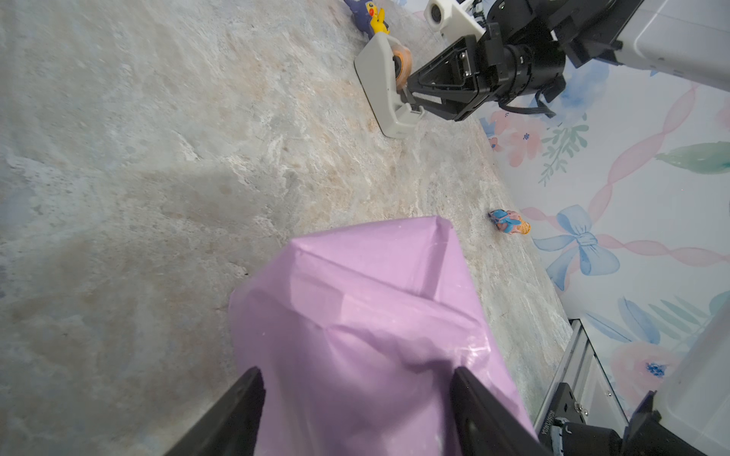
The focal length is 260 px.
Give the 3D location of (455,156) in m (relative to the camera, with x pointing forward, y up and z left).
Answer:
(0.462, 0.130, -0.175)

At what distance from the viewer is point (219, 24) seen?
24.6cm

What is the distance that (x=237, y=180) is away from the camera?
20.7 cm

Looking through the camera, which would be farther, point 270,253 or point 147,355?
point 270,253

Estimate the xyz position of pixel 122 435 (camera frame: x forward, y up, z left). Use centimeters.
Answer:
(12.9, -9.6, 12.0)

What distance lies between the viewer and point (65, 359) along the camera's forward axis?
0.414 feet

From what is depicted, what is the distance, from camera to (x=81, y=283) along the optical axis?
5.42 inches

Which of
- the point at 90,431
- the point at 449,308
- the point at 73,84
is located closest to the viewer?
the point at 449,308

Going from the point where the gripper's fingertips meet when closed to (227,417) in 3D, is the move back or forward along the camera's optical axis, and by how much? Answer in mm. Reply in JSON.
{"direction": "back", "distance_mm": 25}

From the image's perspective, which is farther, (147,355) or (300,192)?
(300,192)

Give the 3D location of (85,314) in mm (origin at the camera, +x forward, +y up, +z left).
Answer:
(135, -40, 145)

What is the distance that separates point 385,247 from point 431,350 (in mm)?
39

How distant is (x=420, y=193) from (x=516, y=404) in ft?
0.932

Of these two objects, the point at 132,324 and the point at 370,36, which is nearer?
the point at 132,324

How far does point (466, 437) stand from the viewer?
0.266 ft

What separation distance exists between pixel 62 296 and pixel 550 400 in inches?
21.91

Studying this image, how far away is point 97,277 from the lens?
0.466 ft

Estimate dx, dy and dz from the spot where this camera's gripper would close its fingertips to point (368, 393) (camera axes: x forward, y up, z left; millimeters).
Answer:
(-12, 3, -4)

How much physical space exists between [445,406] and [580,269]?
0.650 m

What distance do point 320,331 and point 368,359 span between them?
0.018 meters

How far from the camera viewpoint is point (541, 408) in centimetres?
36.9

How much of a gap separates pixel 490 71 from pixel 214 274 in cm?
34.0

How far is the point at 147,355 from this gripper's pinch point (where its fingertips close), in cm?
12.9

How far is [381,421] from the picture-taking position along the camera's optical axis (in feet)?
0.263

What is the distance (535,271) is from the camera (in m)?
0.515

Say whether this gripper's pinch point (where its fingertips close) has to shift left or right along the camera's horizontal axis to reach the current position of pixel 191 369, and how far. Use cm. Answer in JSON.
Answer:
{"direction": "left", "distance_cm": 10.0}

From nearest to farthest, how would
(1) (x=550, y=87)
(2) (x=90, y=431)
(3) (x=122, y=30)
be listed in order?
(2) (x=90, y=431)
(3) (x=122, y=30)
(1) (x=550, y=87)
